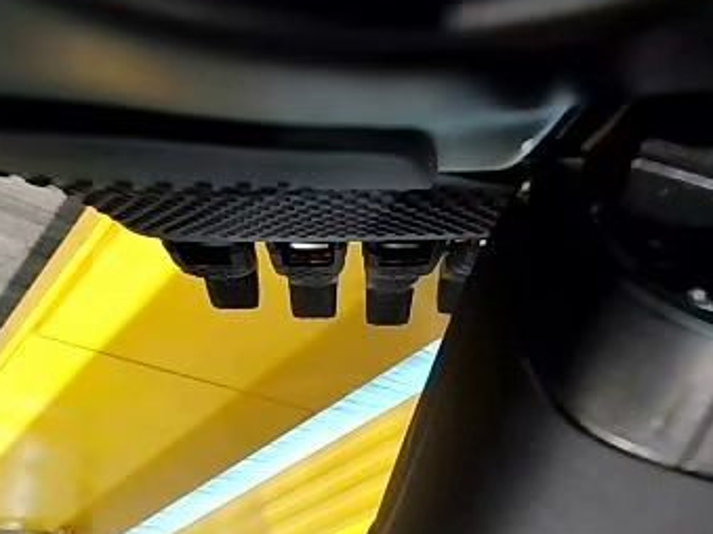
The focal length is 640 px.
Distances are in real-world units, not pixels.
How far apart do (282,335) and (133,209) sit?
2.313 ft

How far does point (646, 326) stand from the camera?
53 mm

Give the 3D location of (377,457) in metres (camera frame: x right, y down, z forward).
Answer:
(0.009, 0.084, 0.271)

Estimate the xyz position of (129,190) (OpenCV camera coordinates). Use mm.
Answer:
(-23, -8, 67)

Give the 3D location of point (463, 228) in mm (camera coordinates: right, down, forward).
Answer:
(14, -5, 85)

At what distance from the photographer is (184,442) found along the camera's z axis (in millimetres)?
959

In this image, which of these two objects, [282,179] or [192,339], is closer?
[282,179]

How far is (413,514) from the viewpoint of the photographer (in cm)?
7.6

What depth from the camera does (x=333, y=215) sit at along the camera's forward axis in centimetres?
8.2

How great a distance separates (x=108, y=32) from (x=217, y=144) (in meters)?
0.012

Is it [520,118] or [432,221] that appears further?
[432,221]

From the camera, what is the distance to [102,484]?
3.380 feet

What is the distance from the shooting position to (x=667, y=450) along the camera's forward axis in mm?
55

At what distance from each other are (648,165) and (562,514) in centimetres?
3.4

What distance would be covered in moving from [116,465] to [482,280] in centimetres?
105.2

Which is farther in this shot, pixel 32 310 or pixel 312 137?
pixel 32 310

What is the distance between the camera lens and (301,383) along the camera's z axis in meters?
0.870

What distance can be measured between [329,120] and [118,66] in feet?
0.053

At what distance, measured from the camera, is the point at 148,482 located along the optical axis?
1049 mm

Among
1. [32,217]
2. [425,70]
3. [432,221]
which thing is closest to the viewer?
[425,70]

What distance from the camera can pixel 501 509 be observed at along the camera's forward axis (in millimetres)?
63

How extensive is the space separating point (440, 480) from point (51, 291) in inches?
26.56

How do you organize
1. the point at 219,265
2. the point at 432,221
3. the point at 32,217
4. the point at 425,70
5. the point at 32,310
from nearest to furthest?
1. the point at 425,70
2. the point at 432,221
3. the point at 219,265
4. the point at 32,310
5. the point at 32,217
